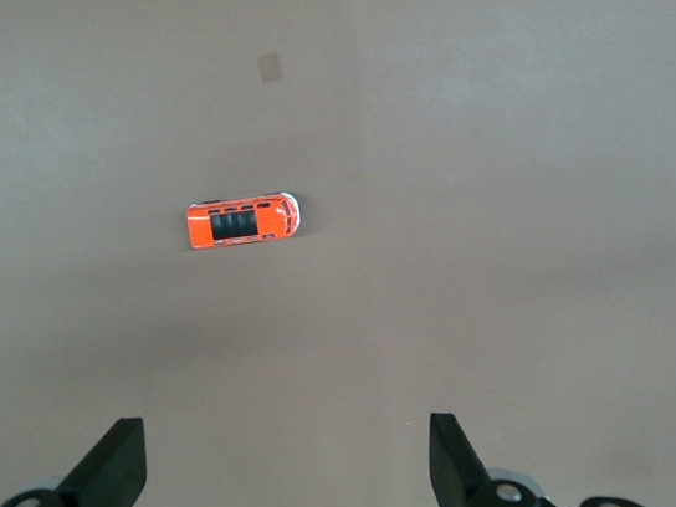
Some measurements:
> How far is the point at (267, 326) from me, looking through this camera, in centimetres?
around 59.5 cm
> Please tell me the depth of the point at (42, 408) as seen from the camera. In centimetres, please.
around 60.8 cm
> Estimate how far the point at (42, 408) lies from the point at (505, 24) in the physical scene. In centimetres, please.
around 72.6 cm
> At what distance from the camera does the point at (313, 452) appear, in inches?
around 25.1 in
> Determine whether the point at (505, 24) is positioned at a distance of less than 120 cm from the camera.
yep
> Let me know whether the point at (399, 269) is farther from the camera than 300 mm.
yep
